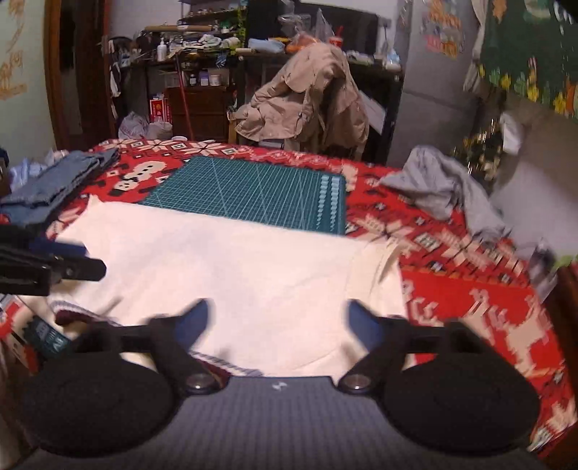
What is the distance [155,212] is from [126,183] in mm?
168

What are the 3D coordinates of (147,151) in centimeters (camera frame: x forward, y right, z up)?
(54.4, -30.1, 19.9)

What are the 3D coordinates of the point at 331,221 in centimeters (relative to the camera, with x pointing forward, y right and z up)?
(35.8, 7.2, 2.3)

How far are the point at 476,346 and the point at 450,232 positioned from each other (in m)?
0.368

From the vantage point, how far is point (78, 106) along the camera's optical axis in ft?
6.910

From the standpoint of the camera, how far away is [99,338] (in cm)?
6.8

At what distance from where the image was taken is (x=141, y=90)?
2.025 m

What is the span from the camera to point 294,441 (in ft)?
0.123

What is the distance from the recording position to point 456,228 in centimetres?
36.9

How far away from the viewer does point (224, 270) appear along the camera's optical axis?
0.259 m

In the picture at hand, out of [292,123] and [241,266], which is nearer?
[241,266]

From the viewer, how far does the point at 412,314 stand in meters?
0.240

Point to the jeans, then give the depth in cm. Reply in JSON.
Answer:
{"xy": [61, 177], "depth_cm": 37.4}

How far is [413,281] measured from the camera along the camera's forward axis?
27.7 centimetres

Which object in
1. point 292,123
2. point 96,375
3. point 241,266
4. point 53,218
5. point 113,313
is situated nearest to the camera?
point 96,375

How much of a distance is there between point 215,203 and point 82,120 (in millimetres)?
3045

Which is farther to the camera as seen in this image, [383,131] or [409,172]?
[383,131]

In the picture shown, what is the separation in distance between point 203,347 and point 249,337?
38 millimetres
